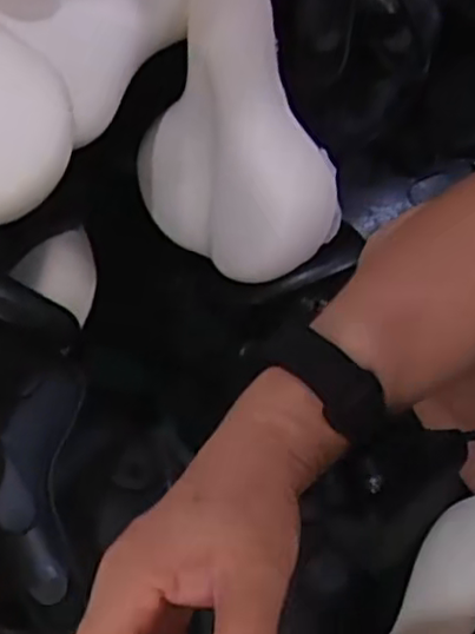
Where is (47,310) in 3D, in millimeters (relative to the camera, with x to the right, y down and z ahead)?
(-169, -5, 712)

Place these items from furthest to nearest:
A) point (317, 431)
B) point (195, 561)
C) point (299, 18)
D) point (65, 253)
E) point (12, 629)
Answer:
1. point (65, 253)
2. point (299, 18)
3. point (12, 629)
4. point (317, 431)
5. point (195, 561)

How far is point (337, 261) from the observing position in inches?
27.91

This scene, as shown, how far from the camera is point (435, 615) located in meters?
0.302

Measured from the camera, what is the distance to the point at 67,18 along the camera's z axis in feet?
1.974

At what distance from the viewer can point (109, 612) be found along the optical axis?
27.0cm

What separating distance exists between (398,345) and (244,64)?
1.133ft

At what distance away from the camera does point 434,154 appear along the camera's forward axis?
805 mm

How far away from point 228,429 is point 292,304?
1.313ft

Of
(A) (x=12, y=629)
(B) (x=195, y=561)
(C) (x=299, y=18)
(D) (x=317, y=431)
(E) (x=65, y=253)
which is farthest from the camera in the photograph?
(E) (x=65, y=253)

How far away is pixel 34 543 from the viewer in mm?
607

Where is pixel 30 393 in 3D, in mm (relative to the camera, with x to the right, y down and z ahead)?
(-171, 64, 655)

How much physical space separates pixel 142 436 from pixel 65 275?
0.170 meters

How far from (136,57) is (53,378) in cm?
27.2

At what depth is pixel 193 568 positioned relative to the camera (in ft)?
0.907

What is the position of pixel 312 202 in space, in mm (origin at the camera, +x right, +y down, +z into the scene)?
(63, -94, 646)

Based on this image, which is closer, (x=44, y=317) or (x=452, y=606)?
(x=452, y=606)

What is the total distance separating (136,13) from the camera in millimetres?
622

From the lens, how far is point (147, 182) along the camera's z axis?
725 millimetres

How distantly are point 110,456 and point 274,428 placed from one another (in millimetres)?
458

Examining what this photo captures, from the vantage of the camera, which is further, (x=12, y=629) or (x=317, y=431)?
(x=12, y=629)

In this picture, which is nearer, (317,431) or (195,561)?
(195,561)

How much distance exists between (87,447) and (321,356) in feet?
0.762
